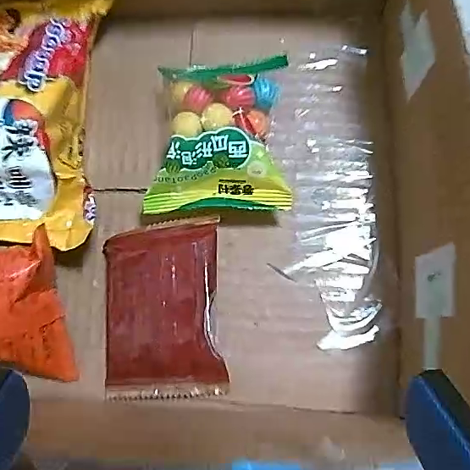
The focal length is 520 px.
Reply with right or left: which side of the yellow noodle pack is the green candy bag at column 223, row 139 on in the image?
right

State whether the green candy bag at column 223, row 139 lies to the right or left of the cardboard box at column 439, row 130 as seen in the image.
left

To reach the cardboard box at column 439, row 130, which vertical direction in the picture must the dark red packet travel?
up

